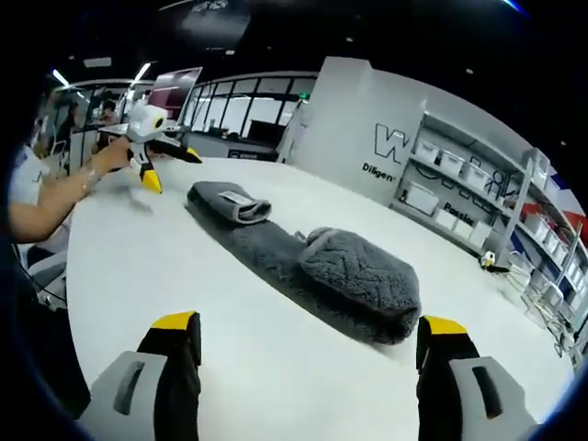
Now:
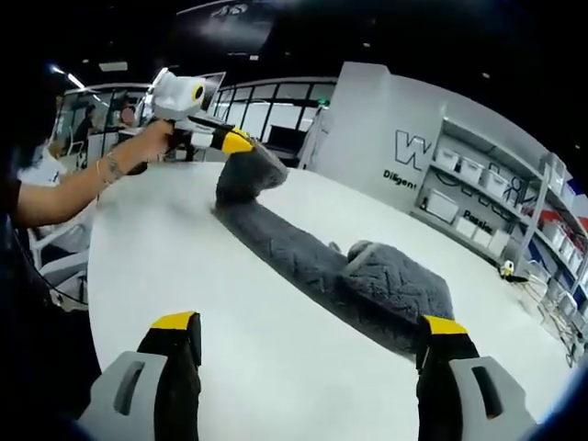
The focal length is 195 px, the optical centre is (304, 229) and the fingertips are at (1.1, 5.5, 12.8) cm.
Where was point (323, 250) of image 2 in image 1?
[286, 238]
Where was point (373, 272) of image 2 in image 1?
[330, 257]
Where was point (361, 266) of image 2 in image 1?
[318, 252]
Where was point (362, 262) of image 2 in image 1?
[319, 247]
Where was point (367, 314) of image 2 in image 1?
[324, 300]
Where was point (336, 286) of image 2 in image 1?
[295, 273]
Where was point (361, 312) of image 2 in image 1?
[319, 298]
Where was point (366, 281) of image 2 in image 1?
[322, 267]
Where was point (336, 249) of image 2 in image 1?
[301, 238]
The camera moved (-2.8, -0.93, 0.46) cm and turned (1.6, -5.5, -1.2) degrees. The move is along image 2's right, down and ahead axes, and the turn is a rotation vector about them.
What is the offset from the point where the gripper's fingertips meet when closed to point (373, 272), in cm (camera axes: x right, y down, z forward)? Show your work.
Match in image 1: (330, 257)
Lens distortion: too large to triangulate
Depth by eye ≈ 19.7 cm
Right of the camera ≈ 7.4 cm
Down from the camera ≈ 4.7 cm
Offset = (right, down, depth) − fingertips = (7.4, 4.7, 19.7) − (1.1, 5.5, 12.8) = (6.3, -0.8, 6.9) cm
Between the fingers? no
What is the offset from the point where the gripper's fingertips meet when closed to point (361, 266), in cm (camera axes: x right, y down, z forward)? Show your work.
Match in image 1: (318, 252)
Lens distortion: too large to triangulate
Depth by eye ≈ 20.4 cm
Right of the camera ≈ 6.2 cm
Down from the camera ≈ 4.1 cm
Offset = (right, down, depth) − fingertips = (6.2, 4.1, 20.4) − (1.1, 5.5, 12.8) = (5.1, -1.4, 7.6) cm
Between the fingers? no
